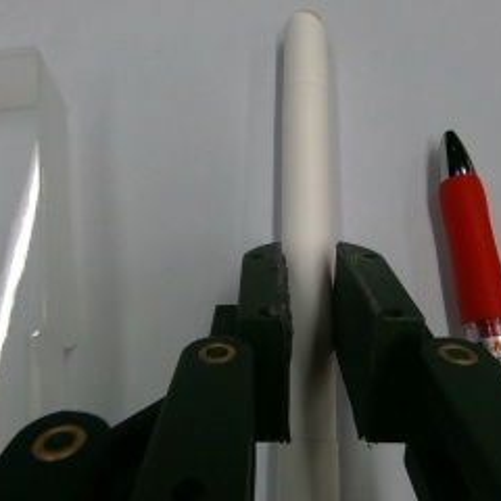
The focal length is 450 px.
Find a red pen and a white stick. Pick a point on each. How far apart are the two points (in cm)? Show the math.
Red pen: pixel (483, 293), depth ~ 10.8 cm
White stick: pixel (307, 456), depth ~ 8.3 cm
Gap in the image plane ~ 5.2 cm
Depth gap = 10.8 - 8.3 = 2.5 cm
Distance = sqrt(gap in the image plane**2 + depth gap**2) = sqrt(5.2**2 + 2.5**2) = 5.8 cm
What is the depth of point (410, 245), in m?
0.123
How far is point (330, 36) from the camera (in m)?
0.147
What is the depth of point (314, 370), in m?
0.088
